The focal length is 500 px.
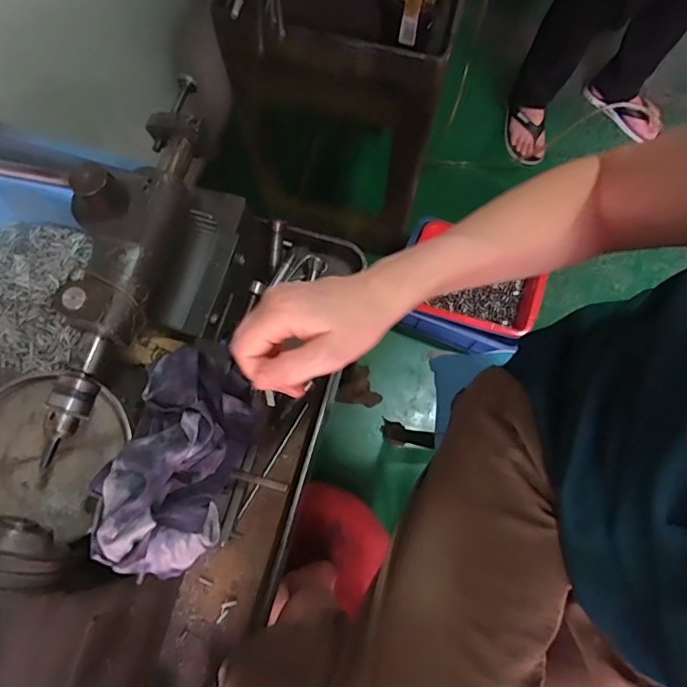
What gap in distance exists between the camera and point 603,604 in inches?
14.50

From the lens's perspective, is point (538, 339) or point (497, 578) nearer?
point (497, 578)

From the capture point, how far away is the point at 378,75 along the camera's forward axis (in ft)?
2.561

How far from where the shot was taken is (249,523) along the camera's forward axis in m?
0.600

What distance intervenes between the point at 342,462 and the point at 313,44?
89.5 centimetres

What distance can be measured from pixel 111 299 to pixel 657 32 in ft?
5.114

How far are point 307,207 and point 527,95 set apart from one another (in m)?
0.863

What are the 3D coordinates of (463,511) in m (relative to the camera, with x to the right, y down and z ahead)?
(0.093, 0.130, 0.388)

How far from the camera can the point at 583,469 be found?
375 mm

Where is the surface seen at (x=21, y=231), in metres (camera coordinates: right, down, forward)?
(-0.414, -0.144, 0.641)

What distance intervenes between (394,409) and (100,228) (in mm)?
1004

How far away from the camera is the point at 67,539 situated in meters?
0.430

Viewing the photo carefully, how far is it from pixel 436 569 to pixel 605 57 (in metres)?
1.606

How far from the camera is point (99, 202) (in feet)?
1.323

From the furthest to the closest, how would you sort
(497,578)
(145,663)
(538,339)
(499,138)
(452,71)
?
(499,138)
(452,71)
(145,663)
(538,339)
(497,578)

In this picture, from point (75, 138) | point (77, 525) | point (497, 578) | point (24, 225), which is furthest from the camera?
point (75, 138)

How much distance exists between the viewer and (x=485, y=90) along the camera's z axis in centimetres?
143.6

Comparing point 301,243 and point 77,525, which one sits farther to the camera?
point 301,243

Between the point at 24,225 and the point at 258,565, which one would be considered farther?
the point at 24,225

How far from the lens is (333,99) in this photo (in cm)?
88.0

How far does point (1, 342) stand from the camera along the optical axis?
1.932 feet

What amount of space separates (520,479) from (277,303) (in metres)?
0.242

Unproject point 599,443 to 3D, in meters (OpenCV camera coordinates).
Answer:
(0.184, 0.072, 0.359)
